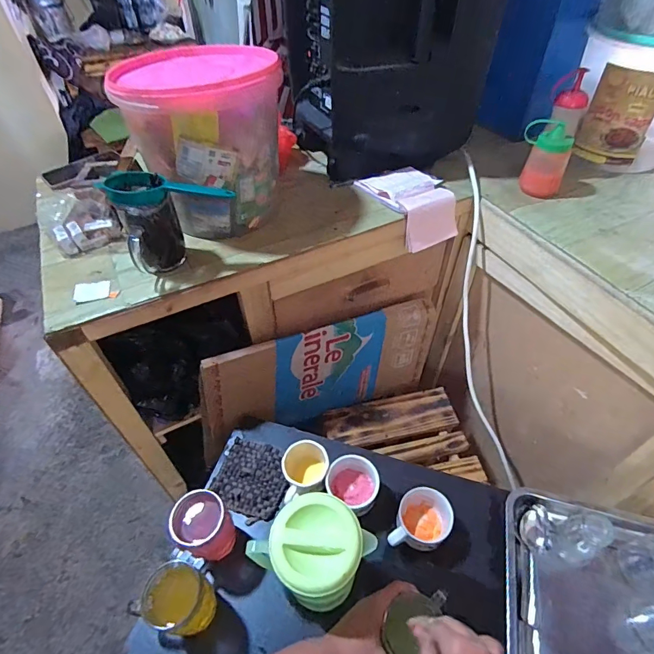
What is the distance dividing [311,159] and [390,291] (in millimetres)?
353

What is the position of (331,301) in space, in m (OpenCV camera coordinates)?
(0.008, -0.052, 0.822)

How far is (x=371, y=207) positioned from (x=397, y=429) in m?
0.48

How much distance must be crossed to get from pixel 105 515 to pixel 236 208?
50.40 inches

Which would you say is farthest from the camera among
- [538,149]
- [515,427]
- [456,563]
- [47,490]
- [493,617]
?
[47,490]

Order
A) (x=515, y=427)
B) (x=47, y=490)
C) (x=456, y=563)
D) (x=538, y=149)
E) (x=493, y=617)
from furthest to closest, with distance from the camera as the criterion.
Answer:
(x=47, y=490) → (x=515, y=427) → (x=538, y=149) → (x=456, y=563) → (x=493, y=617)

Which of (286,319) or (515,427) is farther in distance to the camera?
(515,427)

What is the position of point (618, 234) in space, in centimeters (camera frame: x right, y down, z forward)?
(50.8, -16.1, 70.3)

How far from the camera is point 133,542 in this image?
1.36m

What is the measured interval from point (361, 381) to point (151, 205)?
579 millimetres

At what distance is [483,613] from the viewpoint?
568 millimetres

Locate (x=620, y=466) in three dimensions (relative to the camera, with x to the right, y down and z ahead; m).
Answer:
(0.520, 0.248, 0.717)

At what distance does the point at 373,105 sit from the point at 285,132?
0.721 feet

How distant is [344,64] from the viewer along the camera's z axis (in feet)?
2.23

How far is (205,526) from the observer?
1.877 feet

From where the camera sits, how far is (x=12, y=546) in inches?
53.58

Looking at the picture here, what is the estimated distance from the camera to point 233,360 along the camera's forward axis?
2.358 ft

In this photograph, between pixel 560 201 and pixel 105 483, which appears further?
pixel 105 483

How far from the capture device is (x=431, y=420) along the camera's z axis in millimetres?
926

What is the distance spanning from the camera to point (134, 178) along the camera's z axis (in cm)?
60.5

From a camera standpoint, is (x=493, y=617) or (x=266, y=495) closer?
(x=493, y=617)

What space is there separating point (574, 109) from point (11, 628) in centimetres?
197.0

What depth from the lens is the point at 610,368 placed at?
2.281ft
